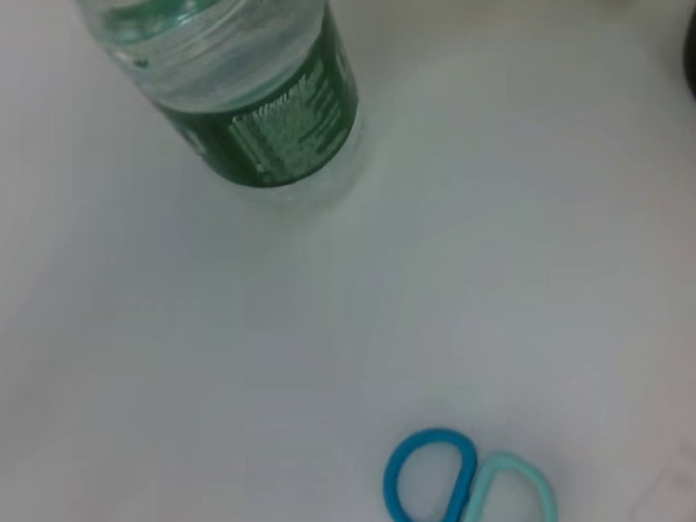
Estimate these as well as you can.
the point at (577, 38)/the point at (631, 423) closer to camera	The point at (631, 423).
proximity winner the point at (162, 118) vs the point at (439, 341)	The point at (439, 341).
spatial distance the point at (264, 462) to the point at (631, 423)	12 cm.
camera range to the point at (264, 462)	27 cm.
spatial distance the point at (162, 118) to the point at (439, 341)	14 cm.
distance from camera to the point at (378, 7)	32 cm.
